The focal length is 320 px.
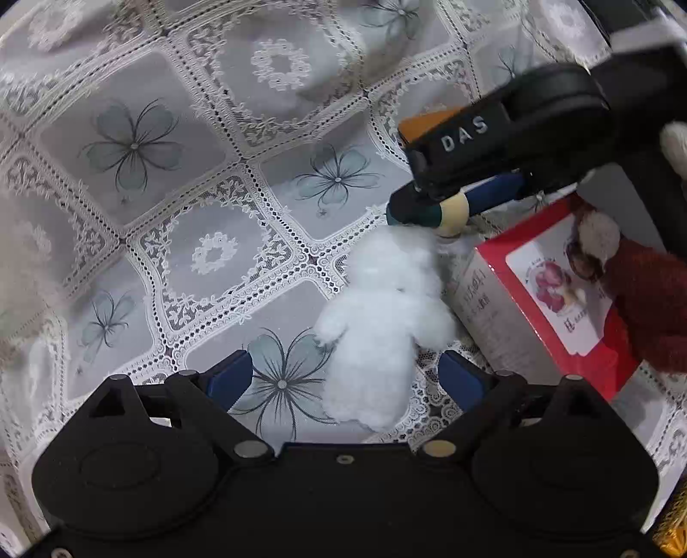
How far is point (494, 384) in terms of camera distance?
0.299 feet

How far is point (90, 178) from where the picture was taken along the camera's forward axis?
16.8cm

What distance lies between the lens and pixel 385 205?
0.250 meters

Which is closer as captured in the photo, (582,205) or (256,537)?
(256,537)

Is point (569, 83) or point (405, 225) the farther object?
point (405, 225)

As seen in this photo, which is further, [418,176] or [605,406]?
[418,176]

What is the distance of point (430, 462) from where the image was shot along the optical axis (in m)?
0.056

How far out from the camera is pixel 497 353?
15.2cm

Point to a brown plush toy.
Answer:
(640, 292)

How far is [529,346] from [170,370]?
21.7 cm

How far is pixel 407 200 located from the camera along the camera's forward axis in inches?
6.86

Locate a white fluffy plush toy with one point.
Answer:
[377, 334]

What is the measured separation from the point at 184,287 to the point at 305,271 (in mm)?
99

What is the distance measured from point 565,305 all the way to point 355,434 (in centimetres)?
12.4

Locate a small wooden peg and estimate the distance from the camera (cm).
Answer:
(451, 210), 20.5 cm

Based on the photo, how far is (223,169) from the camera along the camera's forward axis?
0.234m

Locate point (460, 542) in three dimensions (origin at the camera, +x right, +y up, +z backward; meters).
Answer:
(0.018, -0.041, -0.035)

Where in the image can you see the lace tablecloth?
(205,180)

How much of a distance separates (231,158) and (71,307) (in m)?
0.212

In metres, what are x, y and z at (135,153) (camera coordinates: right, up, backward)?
(-0.149, 0.089, -0.178)

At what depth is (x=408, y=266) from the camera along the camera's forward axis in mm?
180
